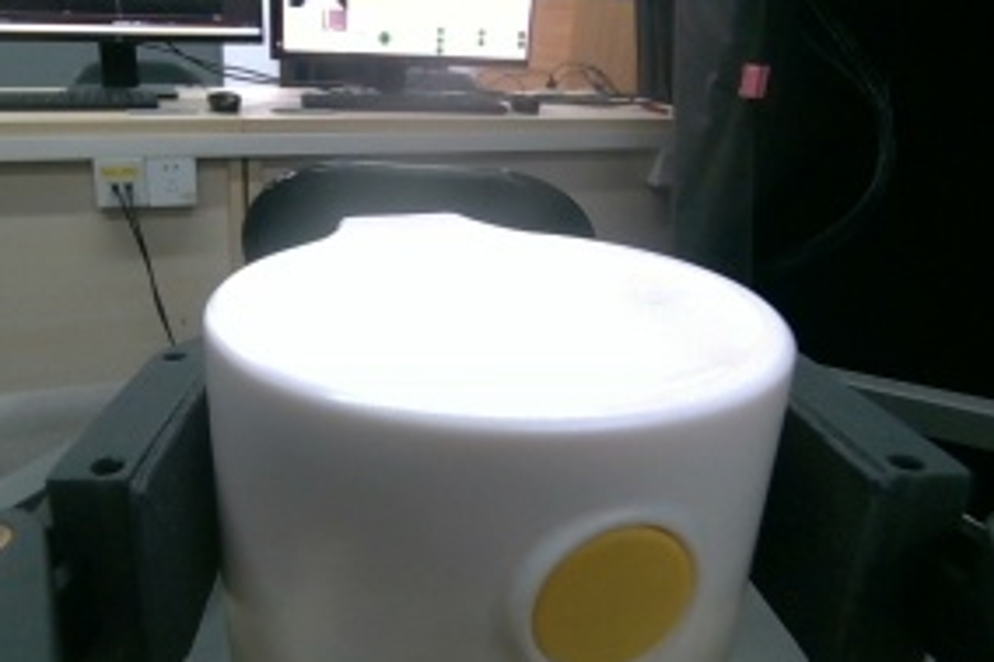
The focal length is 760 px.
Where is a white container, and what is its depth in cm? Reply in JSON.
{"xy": [502, 394], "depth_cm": 5.8}
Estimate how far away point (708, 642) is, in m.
0.07
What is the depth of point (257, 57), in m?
1.71
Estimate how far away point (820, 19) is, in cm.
125.3
